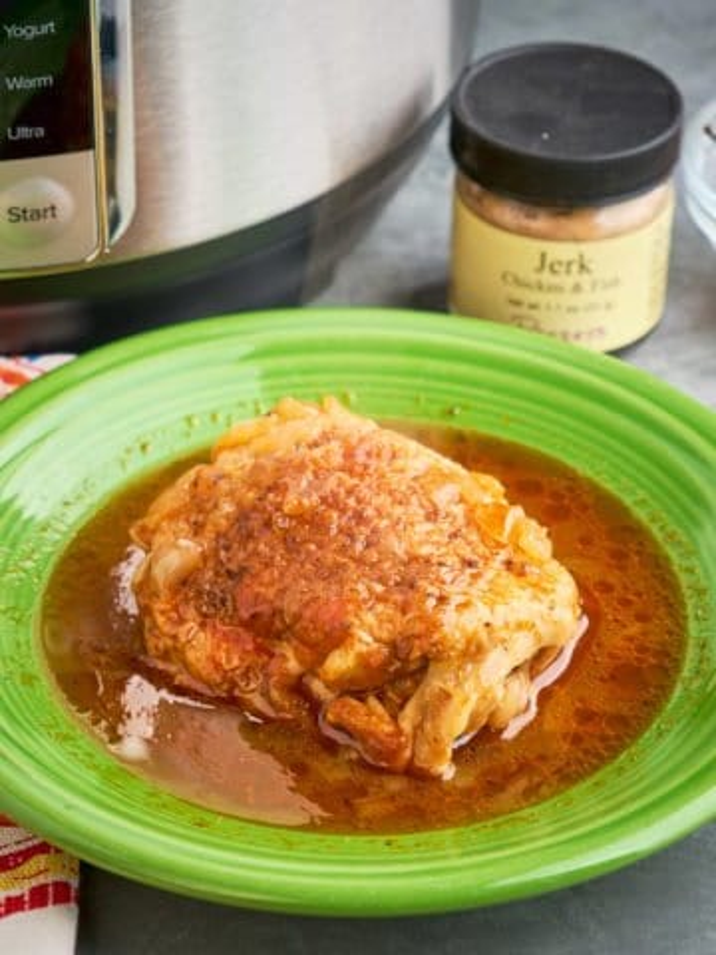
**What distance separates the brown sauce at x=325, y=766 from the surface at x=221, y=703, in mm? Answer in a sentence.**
The straight-line distance between the brown sauce at x=325, y=766 and the surface at x=221, y=703 is 32 millimeters.

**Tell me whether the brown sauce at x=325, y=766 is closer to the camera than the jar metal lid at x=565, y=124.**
yes

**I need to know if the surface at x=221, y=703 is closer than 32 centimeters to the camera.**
no

